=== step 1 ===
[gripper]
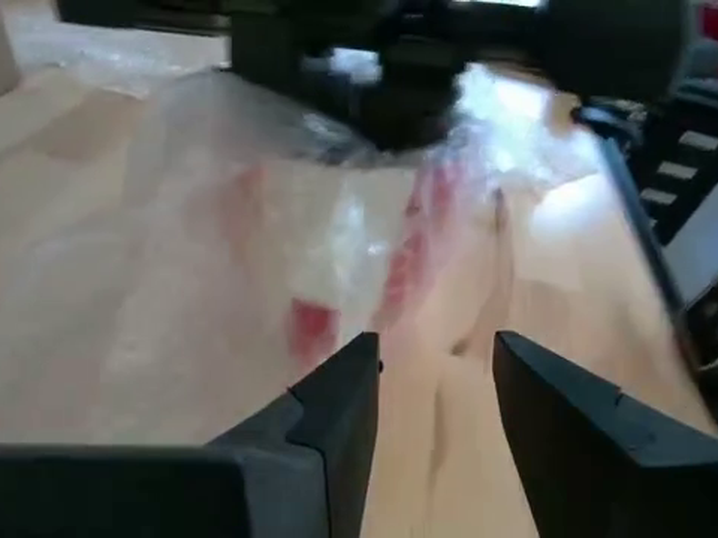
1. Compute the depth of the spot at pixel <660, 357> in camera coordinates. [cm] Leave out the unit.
26
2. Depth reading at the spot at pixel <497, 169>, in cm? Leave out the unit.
39
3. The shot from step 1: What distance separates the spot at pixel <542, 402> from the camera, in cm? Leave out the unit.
7
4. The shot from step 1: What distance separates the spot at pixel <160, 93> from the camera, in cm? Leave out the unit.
38
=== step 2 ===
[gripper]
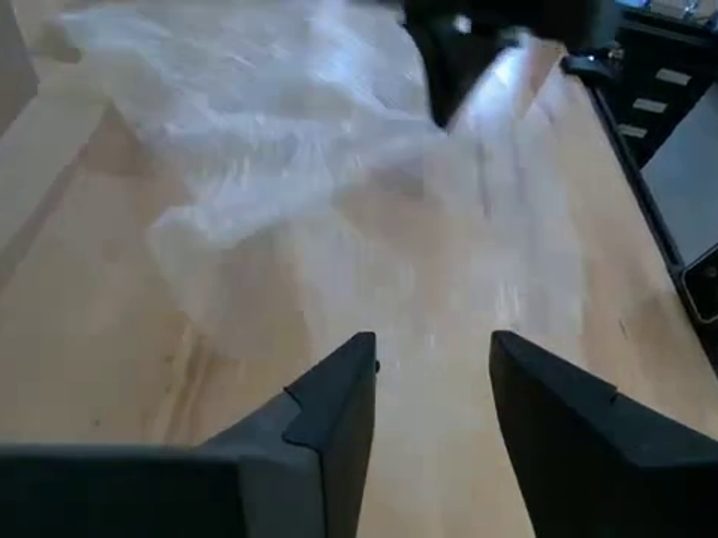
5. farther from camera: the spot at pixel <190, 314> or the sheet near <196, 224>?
sheet near <196, 224>
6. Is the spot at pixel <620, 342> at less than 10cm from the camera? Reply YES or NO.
NO
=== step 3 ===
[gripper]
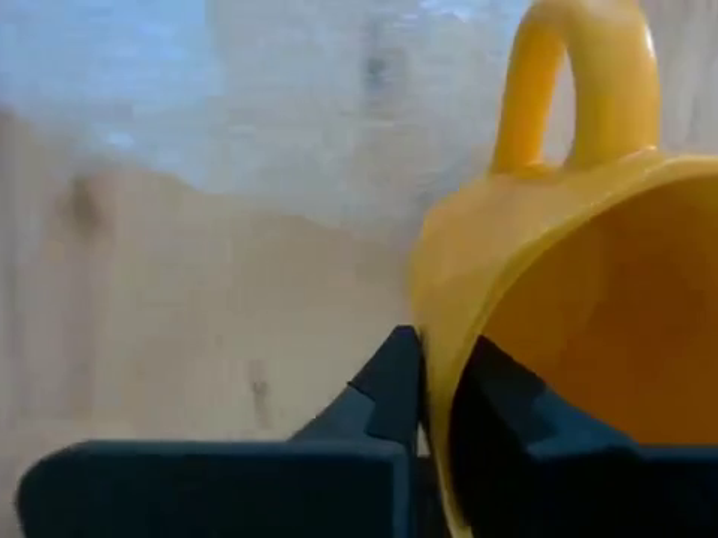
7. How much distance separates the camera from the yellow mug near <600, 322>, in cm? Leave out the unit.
13
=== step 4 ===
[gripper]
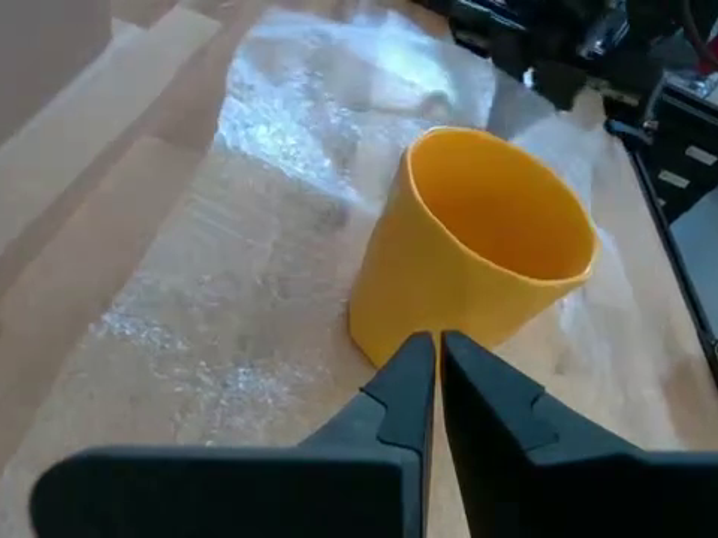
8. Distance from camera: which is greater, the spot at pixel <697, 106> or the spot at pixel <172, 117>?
spot at pixel <697, 106>
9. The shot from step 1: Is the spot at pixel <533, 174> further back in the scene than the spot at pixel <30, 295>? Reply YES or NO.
YES
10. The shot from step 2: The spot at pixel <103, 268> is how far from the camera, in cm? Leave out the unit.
26
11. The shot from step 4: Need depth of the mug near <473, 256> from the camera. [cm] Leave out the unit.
16
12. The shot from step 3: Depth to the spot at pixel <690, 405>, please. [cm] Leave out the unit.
12
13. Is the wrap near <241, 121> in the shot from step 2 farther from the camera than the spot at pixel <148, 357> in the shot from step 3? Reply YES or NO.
YES
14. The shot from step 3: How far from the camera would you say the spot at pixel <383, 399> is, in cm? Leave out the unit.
7
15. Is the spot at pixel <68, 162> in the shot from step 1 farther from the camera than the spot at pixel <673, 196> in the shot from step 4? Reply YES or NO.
NO
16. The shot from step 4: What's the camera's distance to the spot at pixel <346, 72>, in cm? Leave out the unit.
41
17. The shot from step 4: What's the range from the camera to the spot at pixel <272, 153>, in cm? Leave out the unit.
31
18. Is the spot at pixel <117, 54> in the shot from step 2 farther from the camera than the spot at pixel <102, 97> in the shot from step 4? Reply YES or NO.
YES
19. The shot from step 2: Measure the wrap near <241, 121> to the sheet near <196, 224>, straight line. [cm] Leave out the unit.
11
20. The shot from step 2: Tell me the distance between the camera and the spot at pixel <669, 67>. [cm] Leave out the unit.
61
